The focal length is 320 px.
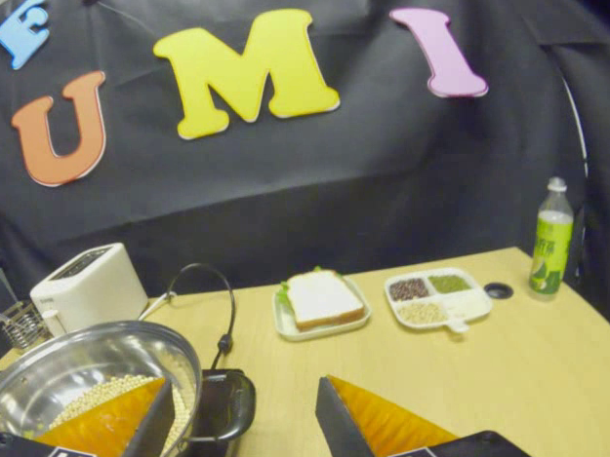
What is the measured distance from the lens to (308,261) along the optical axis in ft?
2.44

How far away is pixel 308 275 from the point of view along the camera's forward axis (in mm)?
576

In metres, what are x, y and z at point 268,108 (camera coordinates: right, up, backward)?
(-0.067, 0.302, -0.649)

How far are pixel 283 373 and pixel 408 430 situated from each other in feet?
1.07

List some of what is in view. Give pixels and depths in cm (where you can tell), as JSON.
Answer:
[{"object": "steel pot", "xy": [74, 377], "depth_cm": 24.7}, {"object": "sandwich plate", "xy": [320, 304], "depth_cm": 48.1}, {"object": "white toaster", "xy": [89, 286], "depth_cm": 41.9}, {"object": "green bottle", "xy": [550, 236]}]

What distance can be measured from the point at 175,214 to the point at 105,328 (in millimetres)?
442

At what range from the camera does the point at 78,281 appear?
0.40 meters

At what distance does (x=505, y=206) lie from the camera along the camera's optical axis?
723mm

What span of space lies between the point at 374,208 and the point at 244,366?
483mm

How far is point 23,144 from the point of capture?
56.8cm

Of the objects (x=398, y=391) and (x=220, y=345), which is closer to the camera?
(x=398, y=391)

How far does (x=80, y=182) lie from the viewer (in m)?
0.63

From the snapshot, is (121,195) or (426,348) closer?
(426,348)

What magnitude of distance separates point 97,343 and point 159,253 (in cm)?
45.5

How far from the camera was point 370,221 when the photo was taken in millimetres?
723

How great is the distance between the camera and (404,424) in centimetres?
9.3

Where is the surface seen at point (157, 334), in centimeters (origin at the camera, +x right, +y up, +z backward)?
(-14.5, -12.0, -27.2)

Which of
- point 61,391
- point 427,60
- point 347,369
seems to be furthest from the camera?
point 427,60
